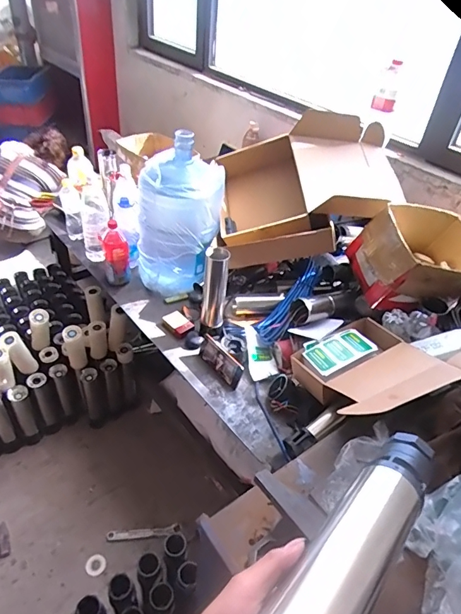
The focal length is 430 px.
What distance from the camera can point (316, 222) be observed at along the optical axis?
1.322 metres

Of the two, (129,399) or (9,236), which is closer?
(129,399)

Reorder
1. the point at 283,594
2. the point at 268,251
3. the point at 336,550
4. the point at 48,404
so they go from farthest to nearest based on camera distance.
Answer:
the point at 48,404 > the point at 268,251 > the point at 336,550 > the point at 283,594

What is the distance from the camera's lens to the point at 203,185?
1.303 metres

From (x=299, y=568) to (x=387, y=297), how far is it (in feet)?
3.277

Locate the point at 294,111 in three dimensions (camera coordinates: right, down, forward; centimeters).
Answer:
(31.1, -94.8, 206.7)

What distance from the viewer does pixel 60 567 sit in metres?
1.369

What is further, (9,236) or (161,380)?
(9,236)

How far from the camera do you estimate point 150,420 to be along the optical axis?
173.4 cm

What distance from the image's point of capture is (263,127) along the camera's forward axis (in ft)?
7.471

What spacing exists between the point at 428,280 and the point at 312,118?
686 millimetres

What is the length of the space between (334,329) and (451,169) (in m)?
0.920

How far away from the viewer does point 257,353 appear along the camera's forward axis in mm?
1243

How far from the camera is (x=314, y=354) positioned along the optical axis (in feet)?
3.640

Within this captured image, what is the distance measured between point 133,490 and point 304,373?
872 mm

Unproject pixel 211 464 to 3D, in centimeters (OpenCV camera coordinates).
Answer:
(-7.1, 59.7, 161.4)

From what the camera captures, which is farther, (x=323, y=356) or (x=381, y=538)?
(x=323, y=356)

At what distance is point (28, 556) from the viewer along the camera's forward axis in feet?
4.544

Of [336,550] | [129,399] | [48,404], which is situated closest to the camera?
[336,550]

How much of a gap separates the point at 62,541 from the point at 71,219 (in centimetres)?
115.6

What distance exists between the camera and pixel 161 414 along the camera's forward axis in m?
1.760

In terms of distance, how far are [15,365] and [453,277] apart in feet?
4.755

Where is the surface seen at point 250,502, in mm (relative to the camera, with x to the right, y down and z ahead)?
(37, 368, 799)
